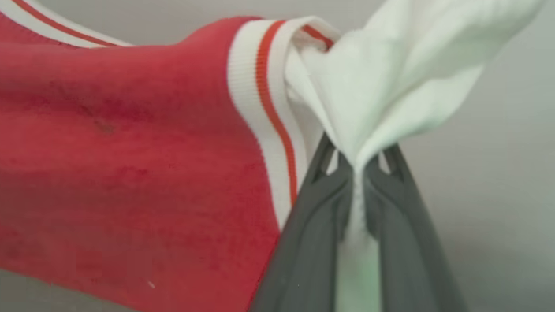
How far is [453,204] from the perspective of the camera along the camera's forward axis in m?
0.349

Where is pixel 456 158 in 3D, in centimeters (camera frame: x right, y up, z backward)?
(15.5, -0.4, -32.0)

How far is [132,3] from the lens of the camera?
0.326 metres

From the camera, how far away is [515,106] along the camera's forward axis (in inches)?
10.46

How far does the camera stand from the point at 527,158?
29.4 cm

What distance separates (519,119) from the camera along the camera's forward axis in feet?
0.894

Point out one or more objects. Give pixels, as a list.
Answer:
- garment (46, 122)

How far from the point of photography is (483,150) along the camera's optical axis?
0.304m

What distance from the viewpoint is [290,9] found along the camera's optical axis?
0.910 feet

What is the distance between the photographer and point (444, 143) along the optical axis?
1.035 feet
